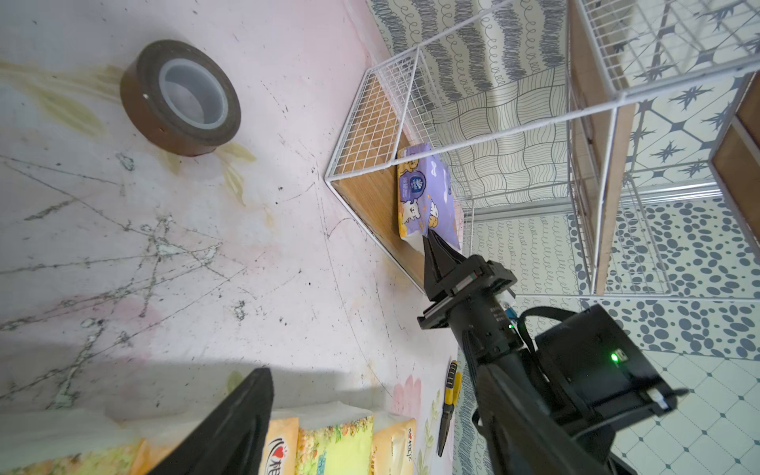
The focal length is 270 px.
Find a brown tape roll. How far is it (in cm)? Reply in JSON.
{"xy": [191, 99], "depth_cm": 17.1}
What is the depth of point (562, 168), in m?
0.65
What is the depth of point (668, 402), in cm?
18.3
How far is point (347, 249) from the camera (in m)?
0.31
